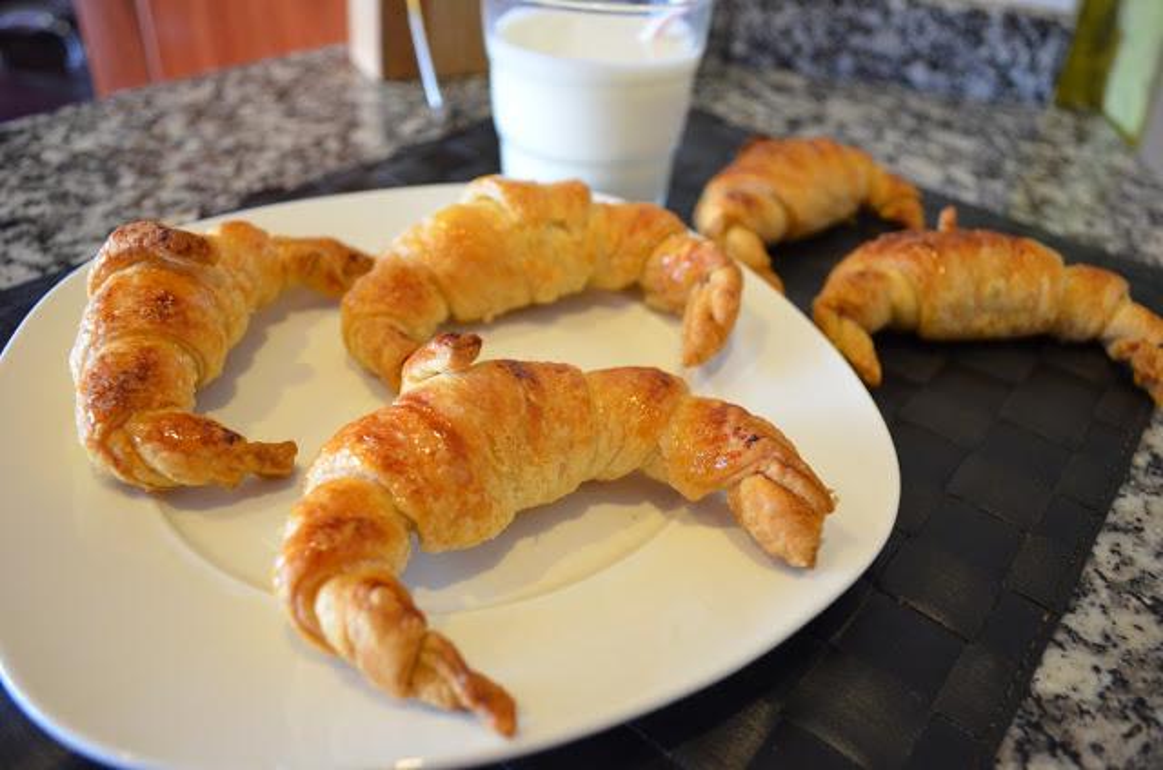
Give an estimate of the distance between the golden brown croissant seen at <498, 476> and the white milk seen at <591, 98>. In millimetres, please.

181 millimetres

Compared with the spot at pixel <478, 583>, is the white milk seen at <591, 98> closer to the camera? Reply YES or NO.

NO

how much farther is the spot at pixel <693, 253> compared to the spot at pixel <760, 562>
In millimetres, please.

86 millimetres

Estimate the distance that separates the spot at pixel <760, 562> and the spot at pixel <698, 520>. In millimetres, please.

22 millimetres

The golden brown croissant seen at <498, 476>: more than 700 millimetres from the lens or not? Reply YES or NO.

NO

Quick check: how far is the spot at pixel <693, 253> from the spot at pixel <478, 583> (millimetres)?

139 millimetres

